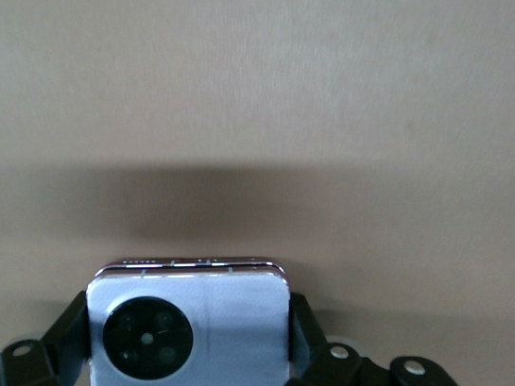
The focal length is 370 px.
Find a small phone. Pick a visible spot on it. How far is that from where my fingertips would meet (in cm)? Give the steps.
Where the fingertips would meet: pixel (192, 305), depth ≈ 16.4 cm
Small phone: pixel (181, 323), depth ≈ 13.2 cm
Forward = object depth - fingertip depth = 13.2 - 16.4 = -3.2 cm
Right of the fingertips ≈ -0.2 cm
Down from the fingertips ≈ -0.6 cm
Straight-line distance = √(forward² + right² + down²) = √((-3.2)² + (-0.2)² + (-0.6)²) = 3.3 cm
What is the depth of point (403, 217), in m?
0.140
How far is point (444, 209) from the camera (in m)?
0.138
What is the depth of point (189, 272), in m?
0.136
